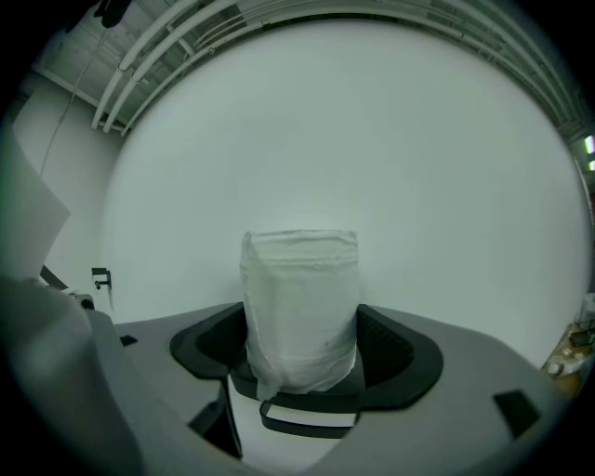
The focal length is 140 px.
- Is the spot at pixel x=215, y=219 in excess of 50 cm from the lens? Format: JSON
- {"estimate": false}
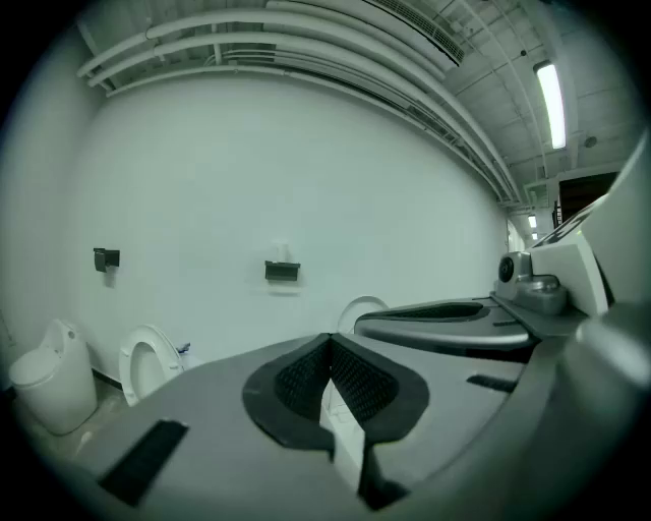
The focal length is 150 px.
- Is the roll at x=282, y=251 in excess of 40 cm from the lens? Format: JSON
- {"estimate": true}
